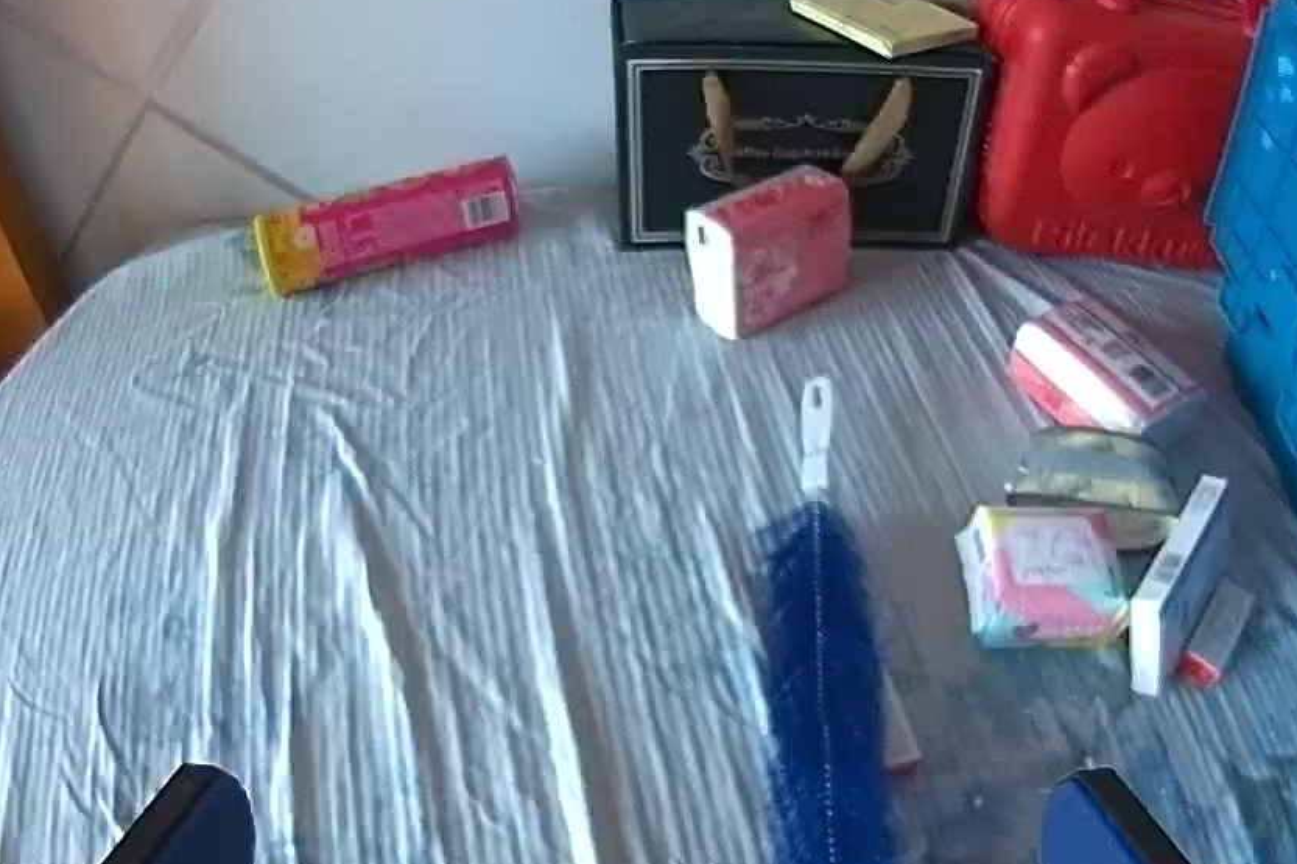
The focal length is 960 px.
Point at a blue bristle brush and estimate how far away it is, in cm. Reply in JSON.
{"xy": [835, 802], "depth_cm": 45.0}
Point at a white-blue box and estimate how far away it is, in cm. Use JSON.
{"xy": [1177, 586], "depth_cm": 47.0}
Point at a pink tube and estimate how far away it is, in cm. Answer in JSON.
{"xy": [388, 223], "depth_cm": 71.3}
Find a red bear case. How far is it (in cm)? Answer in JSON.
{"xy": [1121, 91], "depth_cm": 60.9}
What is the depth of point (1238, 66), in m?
0.587
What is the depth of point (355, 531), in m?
0.580
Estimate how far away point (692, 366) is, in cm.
67.4
